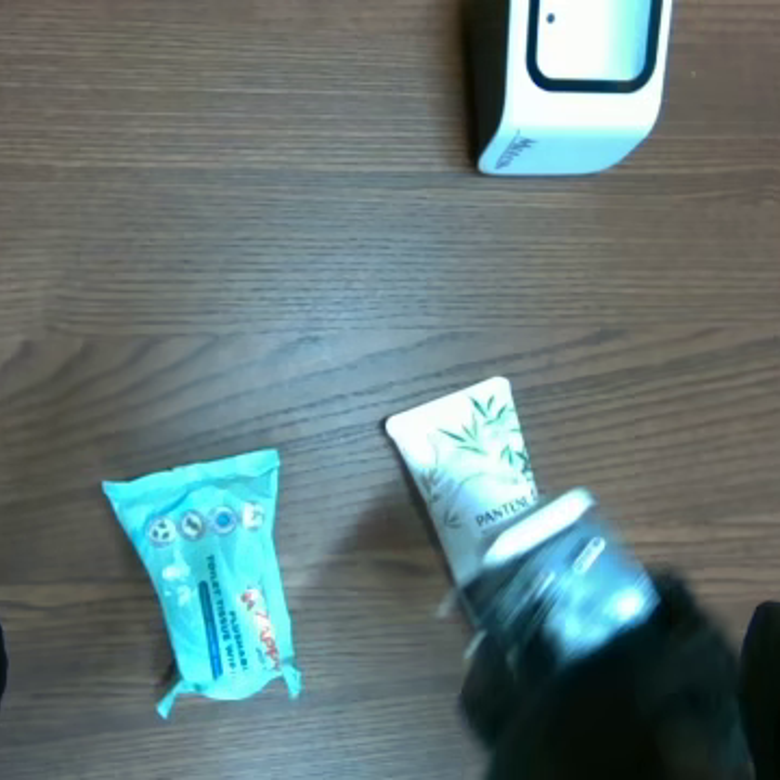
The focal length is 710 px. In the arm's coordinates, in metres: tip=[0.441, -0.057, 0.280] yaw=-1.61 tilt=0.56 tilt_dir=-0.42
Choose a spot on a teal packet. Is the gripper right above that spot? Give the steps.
Teal packet: pixel (196, 510)
Going straight down, the gripper lands at: (238, 488)
Gap right in the picture ≈ -0.021 m
Gap up in the picture ≈ -0.011 m
Picture right, in the arm's axes = (cos(yaw), sin(yaw)) = (cos(-1.61), sin(-1.61)) = (-0.039, -0.999)
Picture up, in the arm's axes = (-sin(yaw), cos(yaw)) = (0.999, -0.039)
Move = gap right × picture right + gap up × picture up = -0.021 × (-0.039, -0.999) + (-0.011) × (0.999, -0.039) = (-0.010, 0.021) m
New position = tip + move = (0.441, -0.057) + (-0.010, 0.021) = (0.431, -0.036) m
Length of the move = √((-0.010)² + 0.021²) = 0.023 m
Lined up (within 0.02 m)? 0.023 ≥ 0.02, so no
